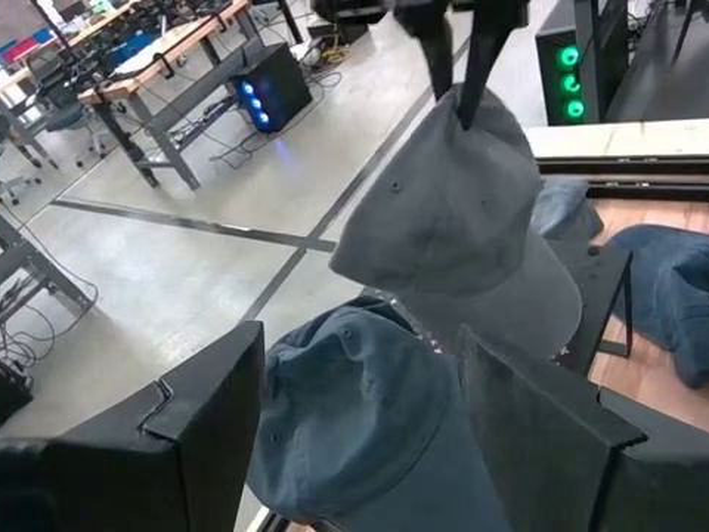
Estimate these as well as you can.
Say the depth of the blue cap located at 353,407. Roughly is fine. Tell me briefly.
Answer: Maybe 0.4 m.
please estimate depth for the surface at 350,157
Roughly is fine. Answer in a sentence.
Answer: Its depth is about 2.8 m.
The surface at 607,172 is less than 1 m from camera, true? (yes/no)
Answer: yes
How far is the blue cap located at 353,407 to the surface at 350,157? Roughly is fine. Tell me briefly.
Answer: Straight line: 2.6 m.
Estimate how far from the lens the surface at 48,386 is. Roughly is fine. Answer in a sentence.
Answer: I'd say 2.4 m.
Estimate the true distance between the surface at 325,169 and the surface at 48,386. Roughly is fine. Tell me briefly.
Answer: Straight line: 1.9 m.
Could you estimate how far the surface at 325,169 is from the camera? Roughly is fine. Answer in a sentence.
Answer: It's 2.9 m away.
Find the difference in distance from the camera, the surface at 632,158 versus the surface at 315,445. Roughly is fine. Answer in a sentence.
Answer: The gap is 0.4 m.
